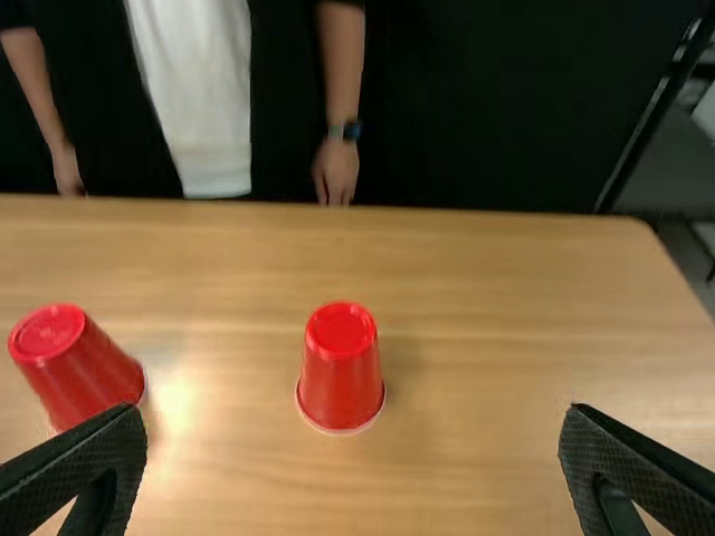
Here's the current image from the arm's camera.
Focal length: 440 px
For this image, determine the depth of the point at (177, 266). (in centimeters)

The z-distance from the camera to the point at (177, 266) is 58.3 centimeters.

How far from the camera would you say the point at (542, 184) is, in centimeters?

The camera sees the point at (542, 184) at a depth of 99.5 centimeters.

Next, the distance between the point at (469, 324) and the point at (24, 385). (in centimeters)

Measured in 3D, the distance from the point at (469, 324) to the point at (24, 385) is 50.3 centimeters.

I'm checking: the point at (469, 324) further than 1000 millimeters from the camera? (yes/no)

no

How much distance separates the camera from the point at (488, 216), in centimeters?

Relative to the camera, the point at (488, 216) sits at a depth of 67.3 centimeters.

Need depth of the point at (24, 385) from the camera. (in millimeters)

Measured from the camera, the point at (24, 385) is 459 millimeters away.

